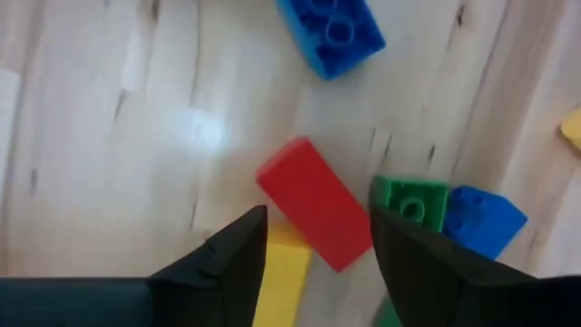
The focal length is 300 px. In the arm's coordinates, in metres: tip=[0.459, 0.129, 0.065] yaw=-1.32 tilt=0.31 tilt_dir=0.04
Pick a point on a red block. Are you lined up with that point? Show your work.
Red block: pixel (314, 203)
Where the gripper would land: (312, 205)
Error right in the picture ~ 0.001 m
Error up in the picture ~ 0.001 m
Picture right, in the arm's axes = (cos(yaw), sin(yaw)) = (cos(-1.32), sin(-1.32)) = (0.248, -0.969)
Picture up, in the arm's axes = (-sin(yaw), cos(yaw)) = (0.969, 0.248)
Move = error right * picture right + error up * picture up = 0.001 * (0.248, -0.969) + 0.001 * (0.969, 0.248) = (0.001, -0.001) m
New position = tip + move = (0.459, 0.129) + (0.001, -0.001) = (0.460, 0.128) m
Distance to move = sqrt(0.001**2 + (-0.001)**2) = 0.001 m
Lined up (within 0.02 m)? 0.001 < 0.02, so yes
